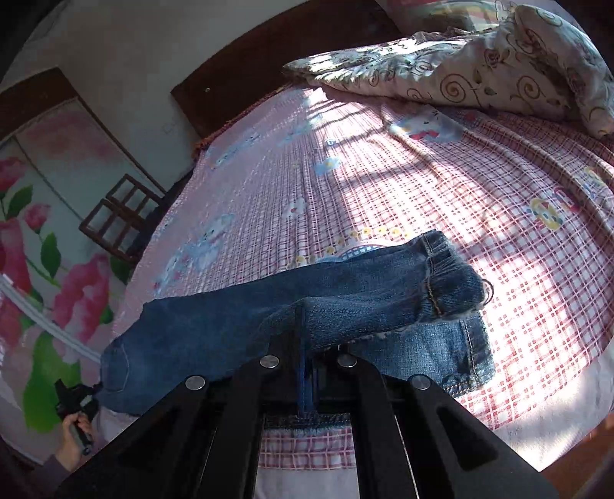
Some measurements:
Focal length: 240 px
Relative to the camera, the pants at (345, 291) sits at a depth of 205 millimetres.
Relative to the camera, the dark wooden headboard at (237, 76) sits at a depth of 1316 millimetres.
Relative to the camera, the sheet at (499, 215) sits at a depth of 165 millimetres.
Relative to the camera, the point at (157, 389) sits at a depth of 255 millimetres.
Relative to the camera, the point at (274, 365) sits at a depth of 73 millimetres.
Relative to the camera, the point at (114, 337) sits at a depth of 491 millimetres.
